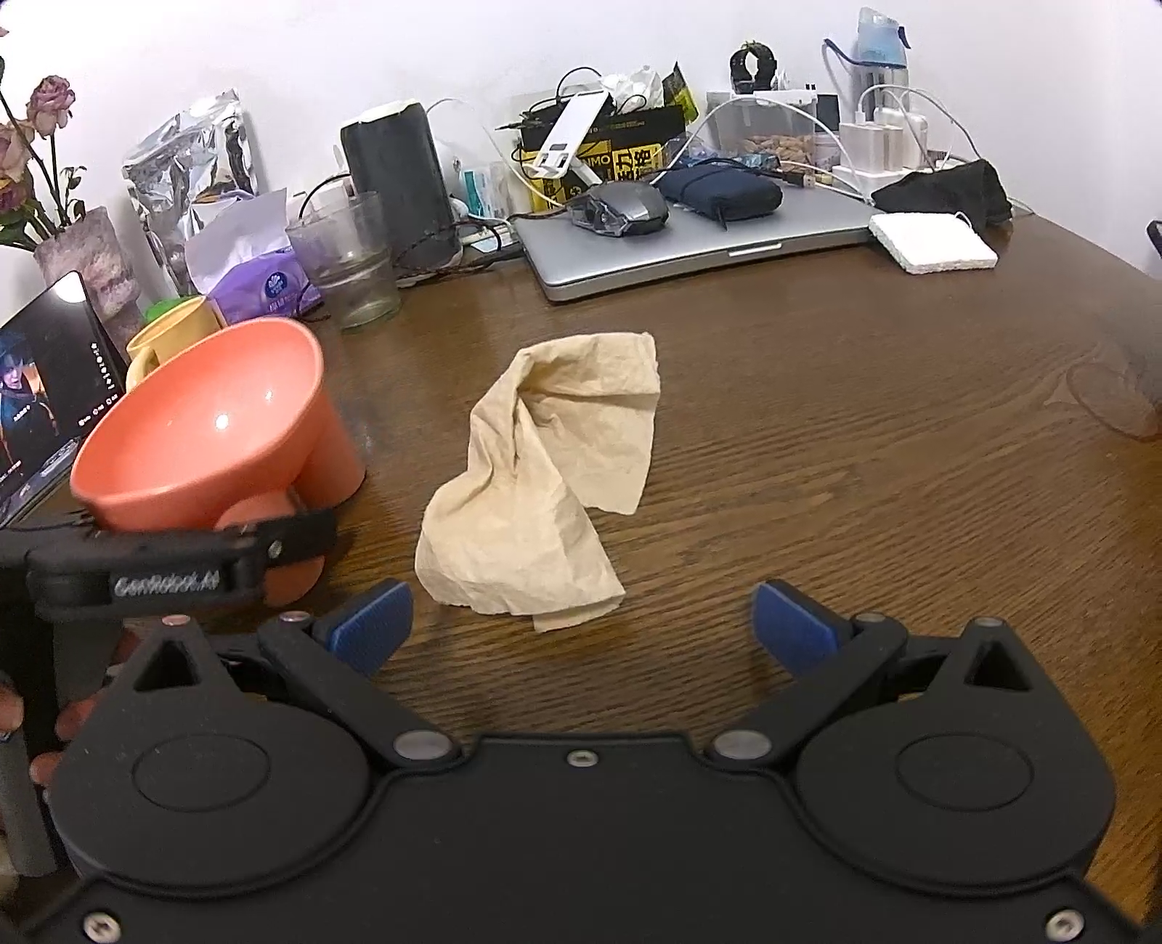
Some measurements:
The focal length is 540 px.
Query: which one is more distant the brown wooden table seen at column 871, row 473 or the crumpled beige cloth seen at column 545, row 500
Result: the brown wooden table
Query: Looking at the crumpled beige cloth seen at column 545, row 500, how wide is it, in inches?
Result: about 2.9 inches
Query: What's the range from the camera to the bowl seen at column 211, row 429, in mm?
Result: about 248 millimetres
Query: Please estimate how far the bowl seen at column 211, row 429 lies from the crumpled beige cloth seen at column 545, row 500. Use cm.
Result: about 20.9 centimetres
